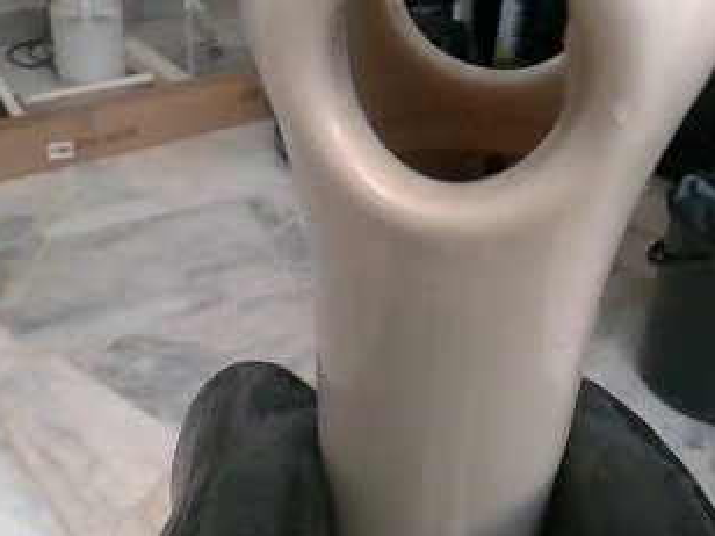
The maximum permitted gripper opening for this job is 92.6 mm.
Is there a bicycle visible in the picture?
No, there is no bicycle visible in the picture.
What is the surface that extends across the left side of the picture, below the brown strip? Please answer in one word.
Floor
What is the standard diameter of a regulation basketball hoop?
A regulation basketball hoop has an inside diameter of 18 inches, or approximately 45.7 centimetres.
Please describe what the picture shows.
The picture shows a smooth beige cylindrical object with a large rounded opening near its top, standing between two dark rounded shapes, with a marbled grey and white floor, a brown strip and various items in the background.
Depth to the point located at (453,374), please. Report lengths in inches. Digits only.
2.6
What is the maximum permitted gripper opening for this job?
The maximum permitted gripper opening for this job is 92.6 mm.
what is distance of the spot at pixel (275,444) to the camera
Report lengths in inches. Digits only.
3.1
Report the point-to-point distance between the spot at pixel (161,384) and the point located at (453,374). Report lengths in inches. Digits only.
47.2
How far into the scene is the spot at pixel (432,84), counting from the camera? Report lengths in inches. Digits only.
2.7
